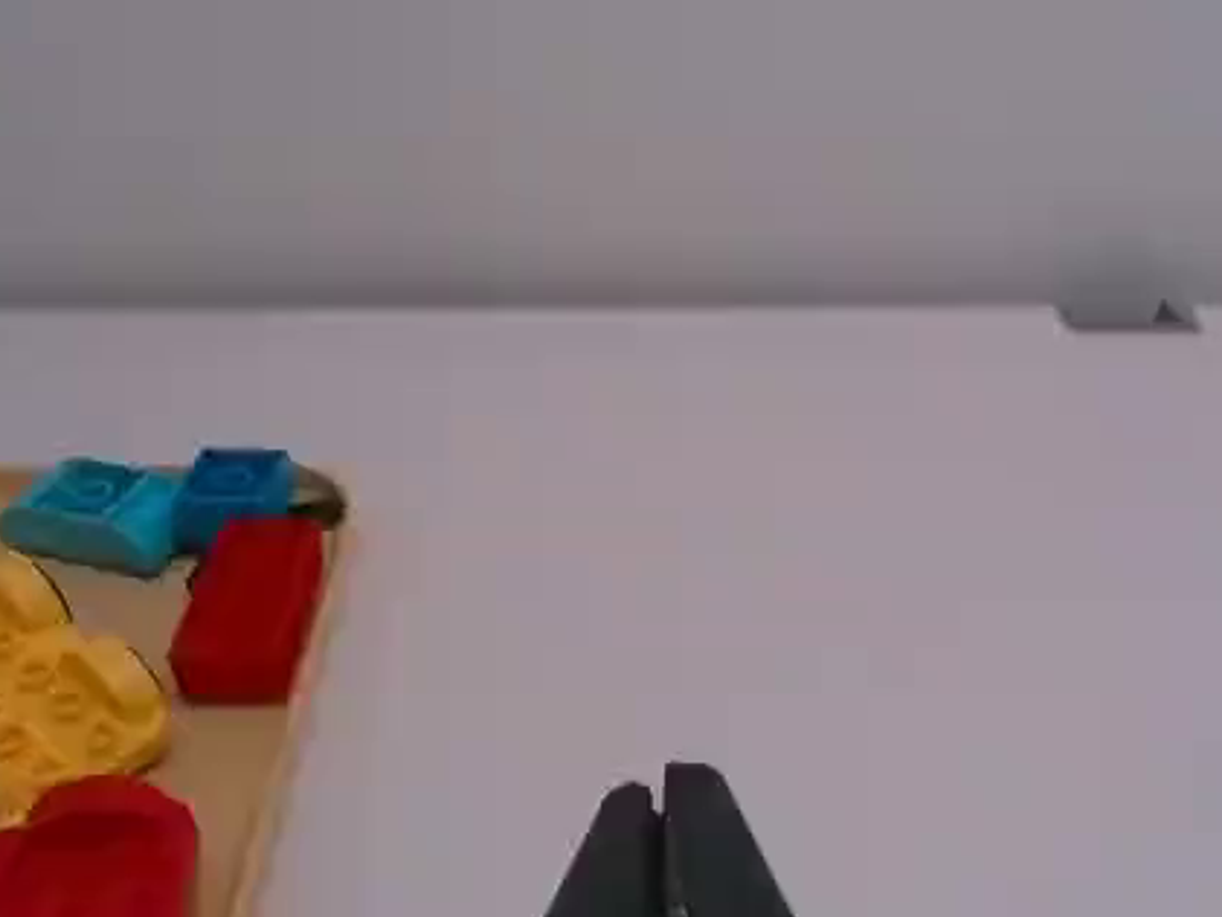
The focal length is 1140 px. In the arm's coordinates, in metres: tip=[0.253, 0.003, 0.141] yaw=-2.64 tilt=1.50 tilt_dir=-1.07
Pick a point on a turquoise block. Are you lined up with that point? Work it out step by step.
Turquoise block: at (94, 512)
Where the gripper would land if lowered straight down: below the image
Gap right in the image ≈ -0.195 m
Gap up in the image ≈ 0.255 m
Image right, in the arm's axes = (cos(yaw), sin(yaw)) = (cos(-2.64), sin(-2.64)) = (-0.877, -0.481)
Image up, in the arm's axes = (-sin(yaw), cos(yaw)) = (0.481, -0.877)
Move = gap right × image right + gap up × image up = -0.195 × (-0.877, -0.481) + 0.255 × (0.481, -0.877) = (0.294, -0.130) m
New position = tip + move = (0.253, 0.003) + (0.294, -0.130) = (0.547, -0.127) m
Length of the move = √(0.294² + (-0.130)²) = 0.321 m
Lined up (within 0.02 m)? 0.321 ≥ 0.02, so no
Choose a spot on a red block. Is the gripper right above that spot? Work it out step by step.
Red block: at (251, 610)
Where the gripper would land if lowered straight down: below the image
Gap right in the image ≈ -0.128 m
Gap up in the image ≈ 0.209 m
Image right, in the arm's axes = (cos(yaw), sin(yaw)) = (cos(-2.64), sin(-2.64)) = (-0.877, -0.481)
Image up, in the arm's axes = (-sin(yaw), cos(yaw)) = (0.481, -0.877)
Move = gap right × image right + gap up × image up = -0.128 × (-0.877, -0.481) + 0.209 × (0.481, -0.877) = (0.213, -0.122) m
New position = tip + move = (0.253, 0.003) + (0.213, -0.122) = (0.466, -0.119) m
Length of the move = √(0.213² + (-0.122)²) = 0.245 m
Lined up (within 0.02 m)? 0.245 ≥ 0.02, so no
